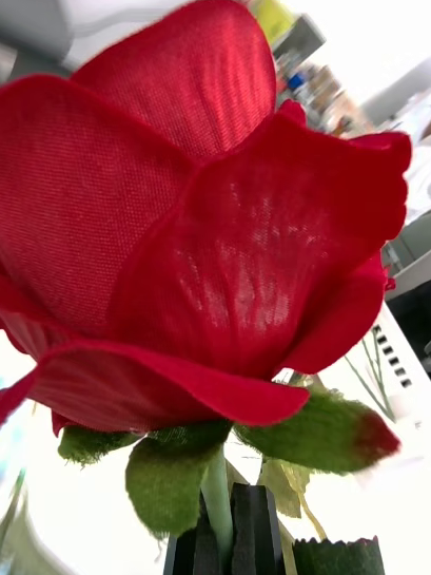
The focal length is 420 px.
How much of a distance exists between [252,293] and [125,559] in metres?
0.327

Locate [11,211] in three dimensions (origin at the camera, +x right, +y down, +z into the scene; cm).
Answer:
(-3.6, -1.3, 7.4)

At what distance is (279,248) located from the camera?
82mm

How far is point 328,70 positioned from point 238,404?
3032mm

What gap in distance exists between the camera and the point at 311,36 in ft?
7.457

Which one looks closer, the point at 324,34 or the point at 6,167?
the point at 6,167

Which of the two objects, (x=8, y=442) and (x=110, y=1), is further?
(x=110, y=1)

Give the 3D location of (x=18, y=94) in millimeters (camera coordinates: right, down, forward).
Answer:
(-33, -33, 70)

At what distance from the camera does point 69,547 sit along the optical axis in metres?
0.295

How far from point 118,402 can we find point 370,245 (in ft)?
0.201

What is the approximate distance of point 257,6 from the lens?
6.752 ft

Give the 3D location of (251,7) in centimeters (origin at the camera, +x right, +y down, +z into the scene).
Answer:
(18.1, -141.1, 207.1)

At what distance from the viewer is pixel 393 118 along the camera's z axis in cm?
336.2

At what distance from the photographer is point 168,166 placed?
0.073 meters

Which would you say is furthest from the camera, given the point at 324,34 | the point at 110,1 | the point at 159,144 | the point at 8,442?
the point at 324,34

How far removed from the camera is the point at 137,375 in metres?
0.071

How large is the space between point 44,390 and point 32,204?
0.034 metres

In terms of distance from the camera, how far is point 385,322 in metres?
0.864

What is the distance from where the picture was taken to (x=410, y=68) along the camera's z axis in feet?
10.108

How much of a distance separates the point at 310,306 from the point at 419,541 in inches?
31.43

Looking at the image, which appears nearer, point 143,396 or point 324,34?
point 143,396

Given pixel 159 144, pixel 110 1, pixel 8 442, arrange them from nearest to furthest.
pixel 159 144 < pixel 8 442 < pixel 110 1

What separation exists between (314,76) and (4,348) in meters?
2.867
